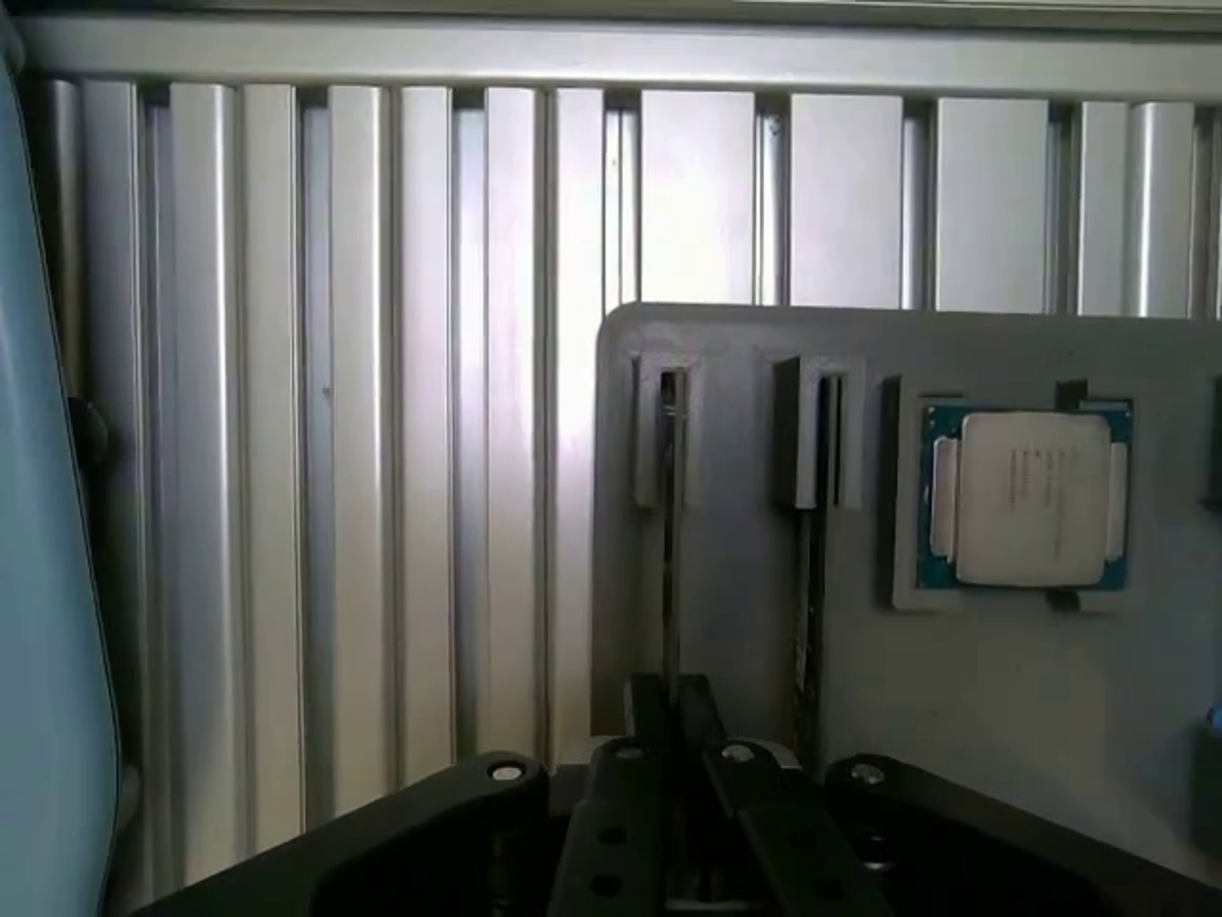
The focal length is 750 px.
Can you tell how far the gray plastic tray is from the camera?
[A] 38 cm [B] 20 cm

[B]

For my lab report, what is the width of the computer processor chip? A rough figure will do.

5 cm

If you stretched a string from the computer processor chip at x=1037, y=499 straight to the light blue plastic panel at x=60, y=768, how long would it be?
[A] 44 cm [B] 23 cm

[B]

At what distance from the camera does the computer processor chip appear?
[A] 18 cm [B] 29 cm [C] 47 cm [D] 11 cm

[A]

